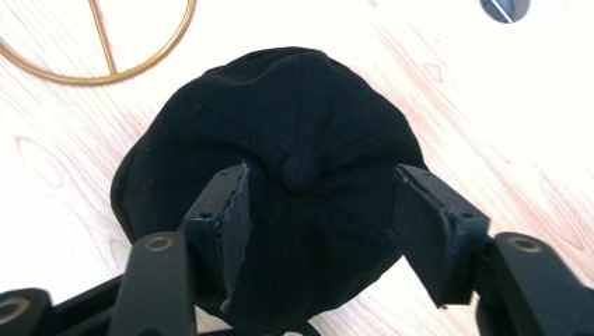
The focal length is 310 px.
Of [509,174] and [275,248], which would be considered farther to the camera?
[509,174]

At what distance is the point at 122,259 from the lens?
21.6 centimetres

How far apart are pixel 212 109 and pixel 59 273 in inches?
6.95

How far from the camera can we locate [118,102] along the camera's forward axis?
0.222 metres

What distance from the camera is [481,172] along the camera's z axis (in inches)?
9.87

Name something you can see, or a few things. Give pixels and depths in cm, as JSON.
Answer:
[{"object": "black cap", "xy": [280, 126], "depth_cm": 14.3}]

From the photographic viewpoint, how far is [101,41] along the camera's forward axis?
0.222 meters

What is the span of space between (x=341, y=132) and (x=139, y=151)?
11.4 centimetres

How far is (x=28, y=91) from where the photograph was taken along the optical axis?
215 mm

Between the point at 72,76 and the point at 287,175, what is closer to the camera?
the point at 287,175

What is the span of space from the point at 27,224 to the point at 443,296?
0.262 meters

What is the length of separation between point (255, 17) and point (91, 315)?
0.230 meters

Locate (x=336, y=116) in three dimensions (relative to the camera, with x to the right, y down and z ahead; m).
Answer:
(0.020, -0.025, 0.149)

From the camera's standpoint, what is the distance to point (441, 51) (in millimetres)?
254

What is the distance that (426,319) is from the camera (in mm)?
238

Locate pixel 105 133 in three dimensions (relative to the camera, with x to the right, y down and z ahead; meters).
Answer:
(-0.138, -0.026, 0.219)

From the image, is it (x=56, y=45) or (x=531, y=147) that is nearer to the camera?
(x=56, y=45)

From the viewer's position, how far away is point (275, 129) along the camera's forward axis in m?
0.142
